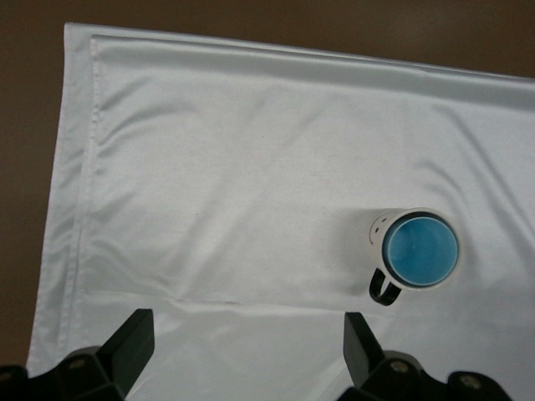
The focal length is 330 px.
**To line the hand up with the cloth located at <221, 164>, how far left or right, and how far up or down (inches)?**
left: 2.2 inches / up: 3.6 inches

**How far across, left or right, is the cup located at <420, 266> from the jaws (inches)?**
right: 7.1 inches

**How far is it, along the gripper's heading, from the fingertips to the cup located at <420, 266> (inches)?**
7.9 inches

